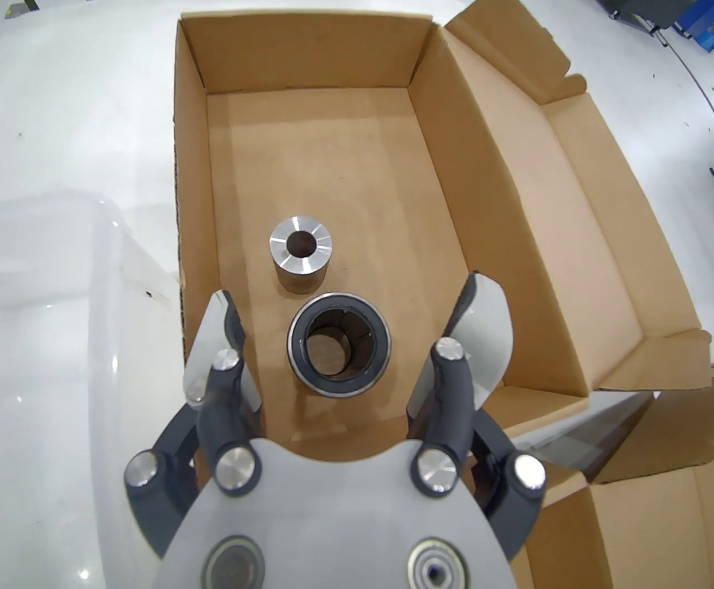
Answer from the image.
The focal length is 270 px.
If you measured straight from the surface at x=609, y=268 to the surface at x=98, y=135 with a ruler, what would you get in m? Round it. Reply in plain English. Close to 0.50 m.
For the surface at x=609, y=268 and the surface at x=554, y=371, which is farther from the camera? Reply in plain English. The surface at x=609, y=268 is the more distant one.
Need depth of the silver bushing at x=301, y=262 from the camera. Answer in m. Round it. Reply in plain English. Looks like 0.16 m.
